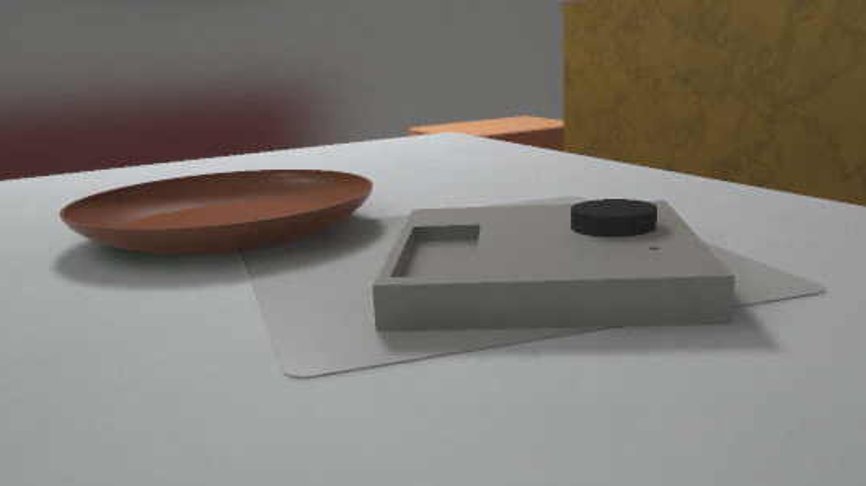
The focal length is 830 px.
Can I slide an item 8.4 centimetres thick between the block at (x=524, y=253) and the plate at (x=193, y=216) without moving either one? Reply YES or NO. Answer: NO
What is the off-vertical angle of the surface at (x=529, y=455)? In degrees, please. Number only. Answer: 90
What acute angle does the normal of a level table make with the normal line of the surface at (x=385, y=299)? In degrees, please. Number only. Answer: 90
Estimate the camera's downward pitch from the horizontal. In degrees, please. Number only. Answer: 14
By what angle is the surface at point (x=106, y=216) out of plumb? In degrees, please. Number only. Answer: 58
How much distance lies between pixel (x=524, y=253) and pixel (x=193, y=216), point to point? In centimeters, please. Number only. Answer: 35.5
